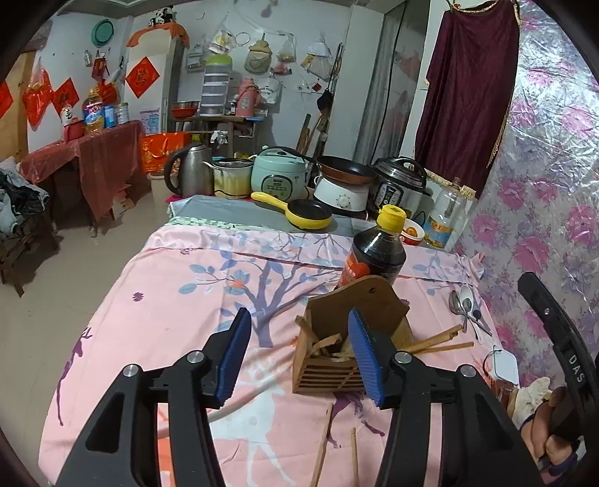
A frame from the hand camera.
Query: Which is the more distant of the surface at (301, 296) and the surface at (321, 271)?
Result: The surface at (321, 271)
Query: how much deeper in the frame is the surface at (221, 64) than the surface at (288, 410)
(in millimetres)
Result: 1068 mm
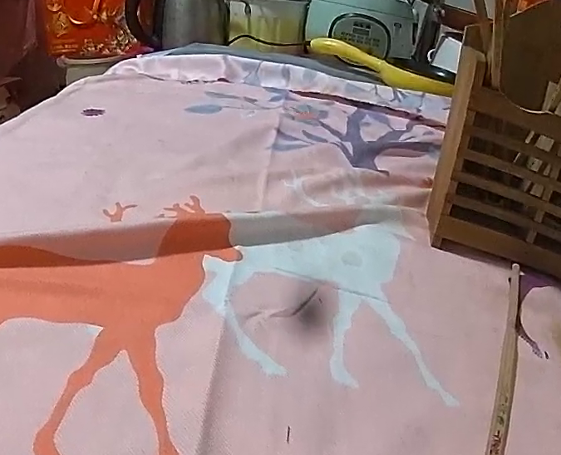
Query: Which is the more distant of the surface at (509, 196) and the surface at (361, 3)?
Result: The surface at (361, 3)
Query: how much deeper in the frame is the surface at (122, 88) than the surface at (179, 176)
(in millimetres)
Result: 212 mm
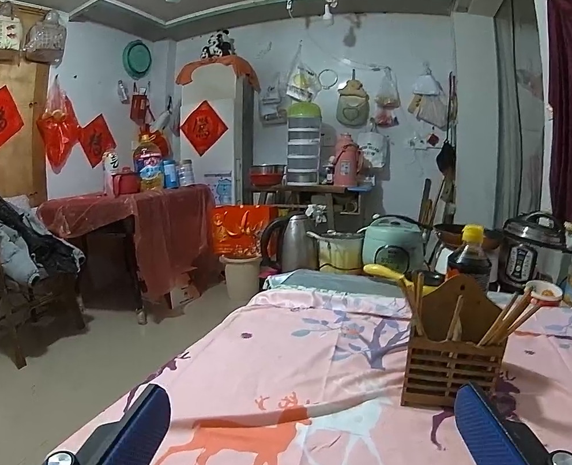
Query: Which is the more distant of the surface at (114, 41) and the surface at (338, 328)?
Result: The surface at (114, 41)
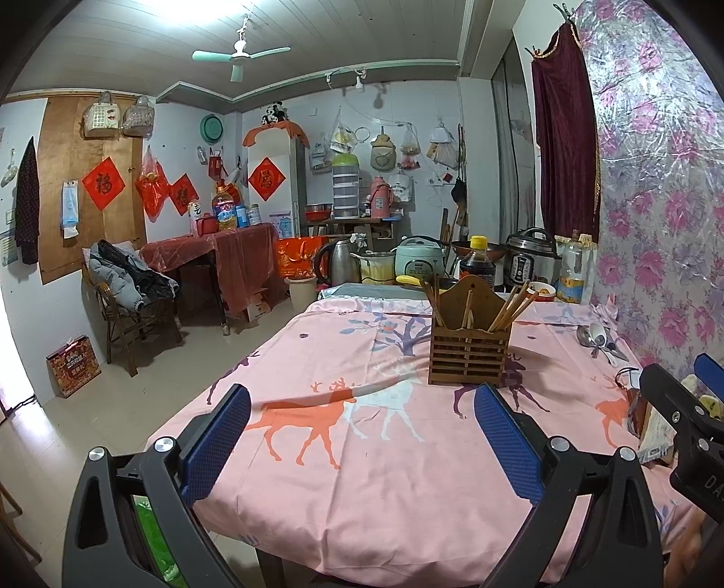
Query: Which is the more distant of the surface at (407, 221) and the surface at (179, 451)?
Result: The surface at (407, 221)
